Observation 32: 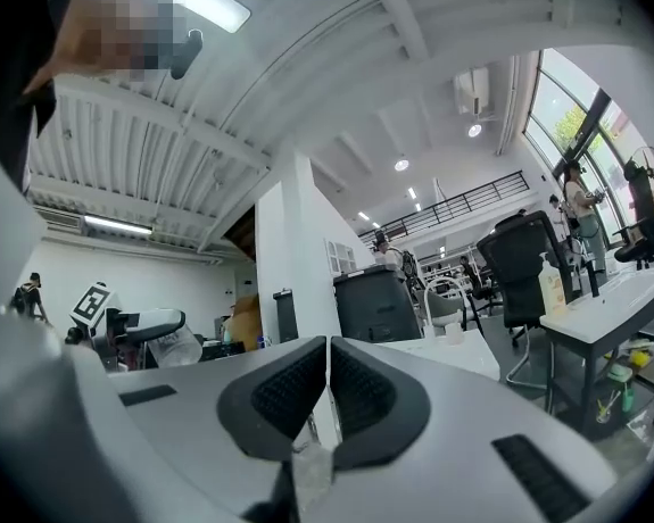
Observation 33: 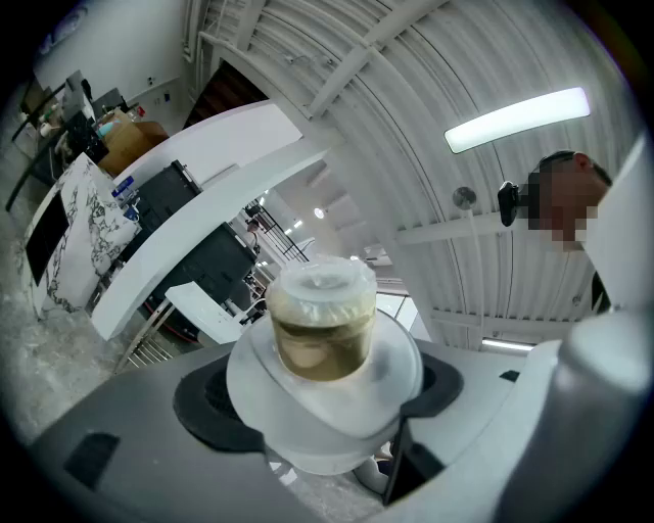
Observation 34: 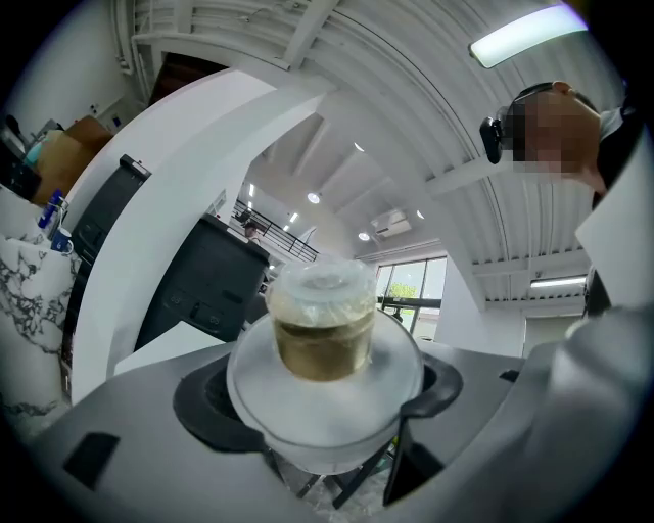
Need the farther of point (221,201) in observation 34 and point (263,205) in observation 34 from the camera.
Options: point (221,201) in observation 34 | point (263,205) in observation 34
point (263,205) in observation 34

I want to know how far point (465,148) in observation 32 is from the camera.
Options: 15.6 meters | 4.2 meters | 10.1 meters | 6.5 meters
4.2 meters

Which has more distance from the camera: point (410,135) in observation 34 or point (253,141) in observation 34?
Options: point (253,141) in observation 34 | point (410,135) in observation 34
point (410,135) in observation 34

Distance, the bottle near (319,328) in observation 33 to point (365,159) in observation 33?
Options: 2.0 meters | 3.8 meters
2.0 meters

